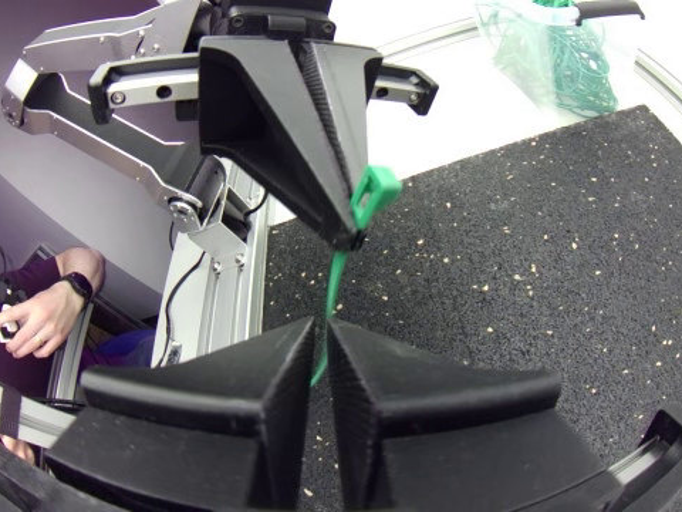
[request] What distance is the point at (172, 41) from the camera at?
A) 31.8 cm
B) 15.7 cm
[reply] B
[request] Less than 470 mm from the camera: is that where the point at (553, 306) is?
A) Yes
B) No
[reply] A
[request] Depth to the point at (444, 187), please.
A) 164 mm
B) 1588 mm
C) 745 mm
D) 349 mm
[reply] D
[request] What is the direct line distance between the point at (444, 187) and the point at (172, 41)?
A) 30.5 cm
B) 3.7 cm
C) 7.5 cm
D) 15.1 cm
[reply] A
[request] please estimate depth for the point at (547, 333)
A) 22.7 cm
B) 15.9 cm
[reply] A
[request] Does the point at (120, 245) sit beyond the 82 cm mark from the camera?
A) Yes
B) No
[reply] A
